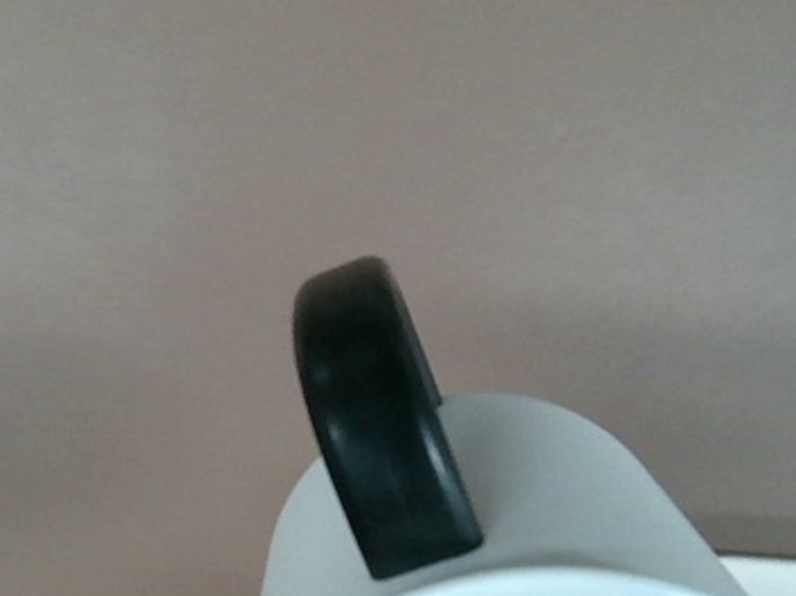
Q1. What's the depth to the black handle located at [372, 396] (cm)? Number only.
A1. 11.4

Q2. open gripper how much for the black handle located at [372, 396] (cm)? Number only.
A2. 1.7

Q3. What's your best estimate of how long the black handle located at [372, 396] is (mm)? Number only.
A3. 43

